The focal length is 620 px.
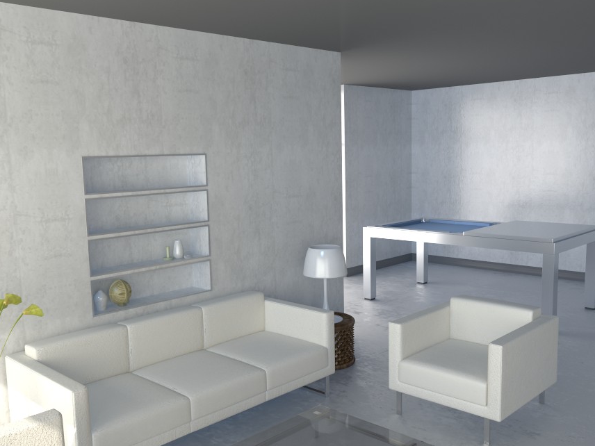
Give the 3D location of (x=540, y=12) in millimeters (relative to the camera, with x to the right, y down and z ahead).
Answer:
(1536, -1329, 3954)

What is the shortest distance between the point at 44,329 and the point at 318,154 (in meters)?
2.62

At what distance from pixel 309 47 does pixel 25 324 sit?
3015 millimetres

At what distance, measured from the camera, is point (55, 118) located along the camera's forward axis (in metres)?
3.54

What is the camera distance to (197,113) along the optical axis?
168 inches

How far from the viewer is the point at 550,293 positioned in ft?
17.9

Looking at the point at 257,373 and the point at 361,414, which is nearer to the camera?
the point at 257,373

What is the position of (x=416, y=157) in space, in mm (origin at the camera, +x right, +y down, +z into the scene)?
(1733, -960, 9075)

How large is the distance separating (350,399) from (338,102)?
253cm

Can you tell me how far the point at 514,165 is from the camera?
8.06 metres

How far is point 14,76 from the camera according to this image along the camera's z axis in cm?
336

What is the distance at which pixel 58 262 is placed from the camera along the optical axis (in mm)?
3596

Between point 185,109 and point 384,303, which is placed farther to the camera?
point 384,303

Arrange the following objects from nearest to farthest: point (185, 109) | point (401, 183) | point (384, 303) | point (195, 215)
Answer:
point (185, 109)
point (195, 215)
point (384, 303)
point (401, 183)

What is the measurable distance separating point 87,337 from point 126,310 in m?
0.47

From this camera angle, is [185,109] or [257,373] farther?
[185,109]

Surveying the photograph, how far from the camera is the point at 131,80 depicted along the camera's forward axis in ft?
12.7

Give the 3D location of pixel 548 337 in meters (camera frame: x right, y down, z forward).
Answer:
(1.54, 0.70, 3.81)

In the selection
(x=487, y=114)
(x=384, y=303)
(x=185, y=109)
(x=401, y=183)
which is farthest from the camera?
(x=401, y=183)

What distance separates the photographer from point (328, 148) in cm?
528

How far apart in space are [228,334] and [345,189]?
13.5ft

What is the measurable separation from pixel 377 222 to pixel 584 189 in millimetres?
2620

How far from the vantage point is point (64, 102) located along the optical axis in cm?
357
